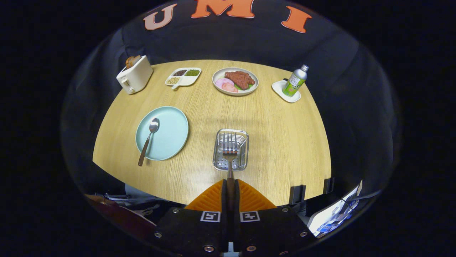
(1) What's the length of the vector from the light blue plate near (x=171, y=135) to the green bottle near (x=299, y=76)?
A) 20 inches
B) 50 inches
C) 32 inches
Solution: A
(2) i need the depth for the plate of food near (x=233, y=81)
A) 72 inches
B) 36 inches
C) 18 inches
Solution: C
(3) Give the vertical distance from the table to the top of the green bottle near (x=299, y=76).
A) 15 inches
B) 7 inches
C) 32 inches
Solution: B
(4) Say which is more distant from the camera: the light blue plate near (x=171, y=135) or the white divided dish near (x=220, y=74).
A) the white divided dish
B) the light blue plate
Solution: A
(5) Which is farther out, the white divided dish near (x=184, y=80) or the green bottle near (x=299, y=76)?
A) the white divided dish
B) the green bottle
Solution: A
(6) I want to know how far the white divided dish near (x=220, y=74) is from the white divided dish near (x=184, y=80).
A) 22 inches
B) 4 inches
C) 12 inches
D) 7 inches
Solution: D
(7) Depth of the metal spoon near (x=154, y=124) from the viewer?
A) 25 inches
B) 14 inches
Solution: B
